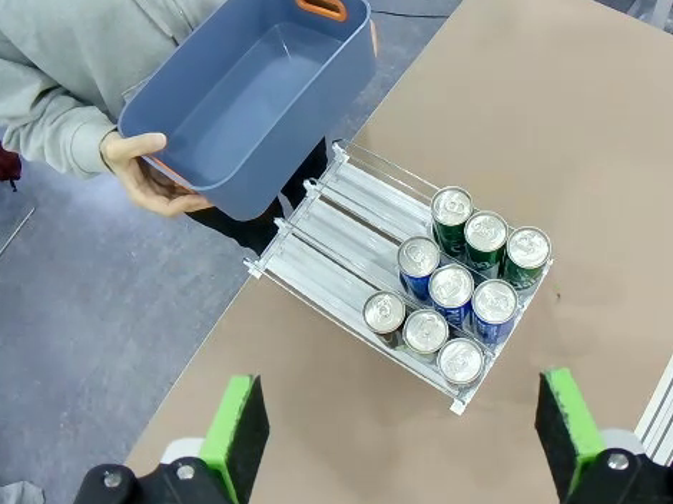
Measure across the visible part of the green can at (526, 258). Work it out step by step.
True size ≈ 4.9 cm
Edge pixels: (506, 256), (547, 261)
Size in the image = √((547 − 506)² + (261 − 256)²) = 41 px
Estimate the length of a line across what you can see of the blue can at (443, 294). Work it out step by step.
True size ≈ 4.7 cm
Edge pixels: (429, 292), (470, 298)
Size in the image = √((470 − 429)² + (298 − 292)²) = 41 px
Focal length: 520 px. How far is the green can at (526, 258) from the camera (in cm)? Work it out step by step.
Depth = focal length × true size / size in the image = 520 × 4.9 / 41 = 62.1 cm
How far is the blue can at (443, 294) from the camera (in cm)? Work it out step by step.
Depth = focal length × true size / size in the image = 520 × 4.7 / 41 = 59.6 cm
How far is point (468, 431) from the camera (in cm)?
64.1
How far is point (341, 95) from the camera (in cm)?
57.7
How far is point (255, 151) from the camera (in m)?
0.48
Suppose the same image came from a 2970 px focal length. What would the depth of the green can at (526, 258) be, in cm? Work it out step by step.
Depth = focal length × true size / size in the image = 2970 × 4.9 / 41 = 355.0 cm
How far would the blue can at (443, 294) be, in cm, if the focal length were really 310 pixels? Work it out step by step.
Depth = focal length × true size / size in the image = 310 × 4.7 / 41 = 35.5 cm
